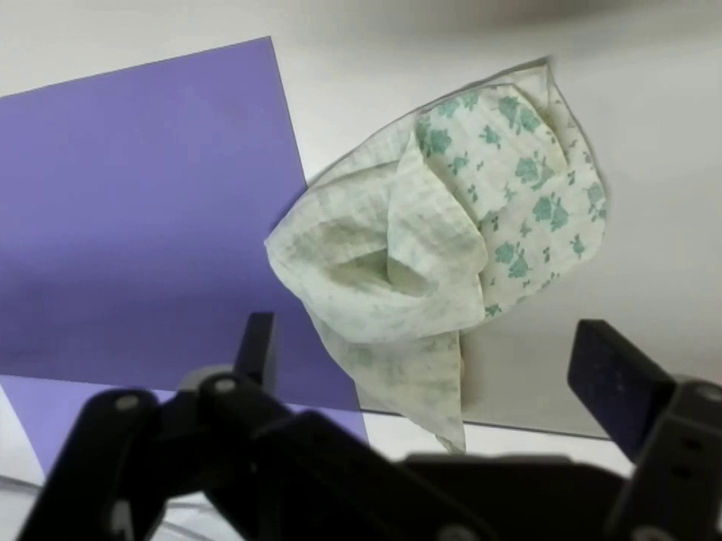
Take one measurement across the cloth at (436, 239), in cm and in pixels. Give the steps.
True size ≈ 22.5 cm
Edges: (346, 372), (550, 74)
Size in the image = √((550 − 346)² + (372 − 74)²) = 361 px
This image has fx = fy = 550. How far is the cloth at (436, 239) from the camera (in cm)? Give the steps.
Depth = focal length × true size ÷ size in the image = 550 × 22.5 ÷ 361 = 34.3 cm
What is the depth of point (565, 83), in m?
0.328
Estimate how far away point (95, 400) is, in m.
0.107
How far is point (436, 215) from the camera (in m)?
0.314
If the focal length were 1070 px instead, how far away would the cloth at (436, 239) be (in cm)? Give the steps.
Depth = focal length × true size ÷ size in the image = 1070 × 22.5 ÷ 361 = 66.7 cm
